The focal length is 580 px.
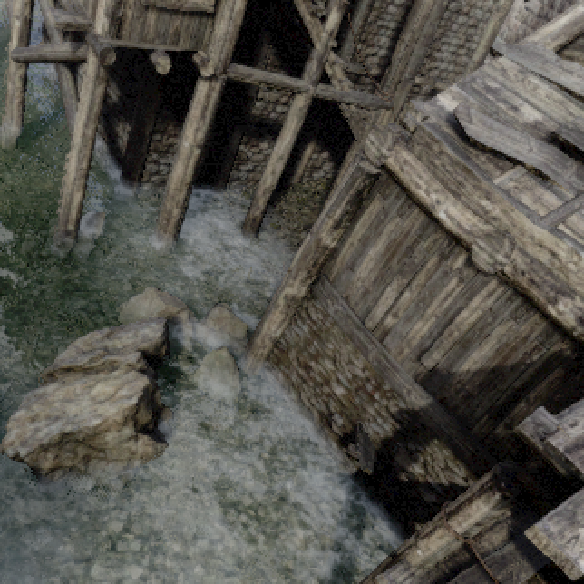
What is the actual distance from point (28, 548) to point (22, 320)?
16.2 feet

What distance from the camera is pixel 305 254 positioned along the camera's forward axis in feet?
33.9

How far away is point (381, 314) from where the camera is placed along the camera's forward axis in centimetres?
942

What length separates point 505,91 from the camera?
9.22 metres

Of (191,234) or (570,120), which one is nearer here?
(570,120)

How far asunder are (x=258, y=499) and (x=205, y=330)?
396cm

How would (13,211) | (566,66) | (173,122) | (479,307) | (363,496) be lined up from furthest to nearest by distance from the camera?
(173,122), (13,211), (363,496), (566,66), (479,307)

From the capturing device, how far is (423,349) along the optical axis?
895 cm

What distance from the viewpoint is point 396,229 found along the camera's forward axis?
9272 mm

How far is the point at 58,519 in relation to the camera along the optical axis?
8256 mm

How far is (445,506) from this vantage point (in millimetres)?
6268

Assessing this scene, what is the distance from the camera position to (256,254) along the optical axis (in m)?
15.2

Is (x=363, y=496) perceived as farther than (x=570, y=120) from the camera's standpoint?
Yes

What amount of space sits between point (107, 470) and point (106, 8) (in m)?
7.77

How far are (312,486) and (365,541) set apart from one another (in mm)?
1333

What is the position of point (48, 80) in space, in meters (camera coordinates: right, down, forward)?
(-7.68, -6.37, 19.47)

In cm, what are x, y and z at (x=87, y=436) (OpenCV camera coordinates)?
(-292, 207, 794)

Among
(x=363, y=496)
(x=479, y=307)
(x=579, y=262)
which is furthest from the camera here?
(x=363, y=496)

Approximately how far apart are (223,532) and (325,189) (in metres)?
11.8

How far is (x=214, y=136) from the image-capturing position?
52.8ft

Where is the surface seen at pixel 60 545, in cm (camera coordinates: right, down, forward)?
(-344, 375, 794)

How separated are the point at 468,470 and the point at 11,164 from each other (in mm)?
13348

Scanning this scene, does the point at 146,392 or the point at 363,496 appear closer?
the point at 146,392
